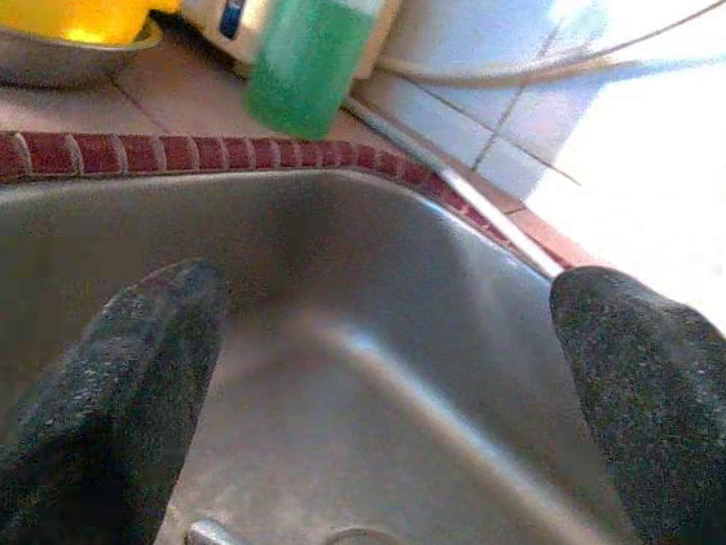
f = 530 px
Q1. For this image, is the camera closer to the spot at pixel column 325, row 537 or not, when compared with the spot at pixel column 45, row 89?
[A] No
[B] Yes
A1. A

Q2. Need the farther of the spot at pixel column 722, row 423 and the spot at pixel column 372, row 150 from the camera.
[A] the spot at pixel column 722, row 423
[B] the spot at pixel column 372, row 150
A2. B

Q3. What's the camera depth reading for the spot at pixel column 330, row 96?
[A] 21 cm
[B] 13 cm
[C] 9 cm
[D] 32 cm
A3. D

Q4. I'm wondering how far the spot at pixel column 325, row 537 is from the spot at pixel column 45, row 89.
[A] 56 cm
[B] 27 cm
[C] 13 cm
[D] 115 cm
A4. B

Q5. Of the two, the spot at pixel column 60, row 12 and the spot at pixel column 667, row 104, which is closest to the camera?
[A] the spot at pixel column 60, row 12
[B] the spot at pixel column 667, row 104
A5. A

